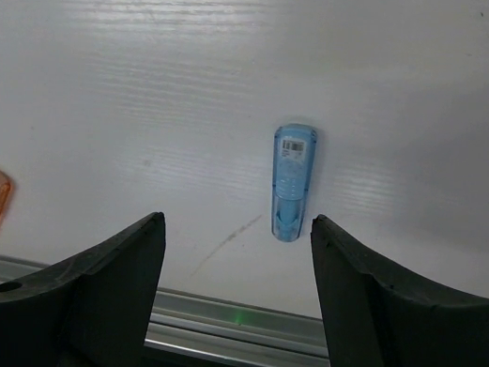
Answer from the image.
gripper aperture needed for the blue marker? -> ~23 mm
From where this photo was taken, how far away is the blue marker? -> ~230 mm
